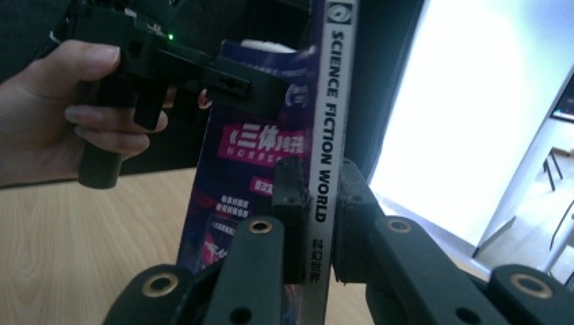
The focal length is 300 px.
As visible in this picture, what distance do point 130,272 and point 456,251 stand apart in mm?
1753

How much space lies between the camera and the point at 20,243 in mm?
318

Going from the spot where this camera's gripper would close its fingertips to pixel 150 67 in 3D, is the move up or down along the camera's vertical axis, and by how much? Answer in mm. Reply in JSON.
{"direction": "up", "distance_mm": 52}

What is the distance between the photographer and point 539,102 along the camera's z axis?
1358mm

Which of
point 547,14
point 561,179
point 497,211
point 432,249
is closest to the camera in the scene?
point 432,249

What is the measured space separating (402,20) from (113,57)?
59.95 inches

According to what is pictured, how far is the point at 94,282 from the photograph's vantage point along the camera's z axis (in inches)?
11.43

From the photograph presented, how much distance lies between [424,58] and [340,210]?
1.885m

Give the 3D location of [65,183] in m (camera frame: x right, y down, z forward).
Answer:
(-0.332, 0.032, 0.440)

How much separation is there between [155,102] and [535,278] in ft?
0.559

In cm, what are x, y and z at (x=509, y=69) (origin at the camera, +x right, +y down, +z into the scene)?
(108.5, -44.9, 141.9)

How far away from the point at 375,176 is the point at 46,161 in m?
1.966

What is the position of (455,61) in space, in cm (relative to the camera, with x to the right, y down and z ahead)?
(91.0, -54.1, 157.3)

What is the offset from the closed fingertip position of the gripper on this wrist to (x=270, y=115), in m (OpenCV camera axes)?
(-0.017, -0.031, 0.043)

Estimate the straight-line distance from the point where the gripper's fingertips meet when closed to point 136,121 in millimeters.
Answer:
115

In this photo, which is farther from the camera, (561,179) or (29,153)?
(561,179)

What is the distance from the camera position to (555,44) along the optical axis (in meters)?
1.304

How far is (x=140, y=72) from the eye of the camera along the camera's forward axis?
0.456 feet

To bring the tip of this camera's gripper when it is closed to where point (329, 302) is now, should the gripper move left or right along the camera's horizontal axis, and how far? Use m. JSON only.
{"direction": "right", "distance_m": 0.039}

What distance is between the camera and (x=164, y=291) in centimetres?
5.4

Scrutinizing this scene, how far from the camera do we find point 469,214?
5.273 ft

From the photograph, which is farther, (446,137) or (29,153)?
(446,137)

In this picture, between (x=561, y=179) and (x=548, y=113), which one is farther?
(x=561, y=179)

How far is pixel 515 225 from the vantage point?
79.65 inches

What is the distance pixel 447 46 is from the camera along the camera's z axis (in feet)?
5.222

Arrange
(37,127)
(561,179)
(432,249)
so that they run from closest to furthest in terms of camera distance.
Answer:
(432,249) < (37,127) < (561,179)

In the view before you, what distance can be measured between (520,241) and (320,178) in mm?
2327
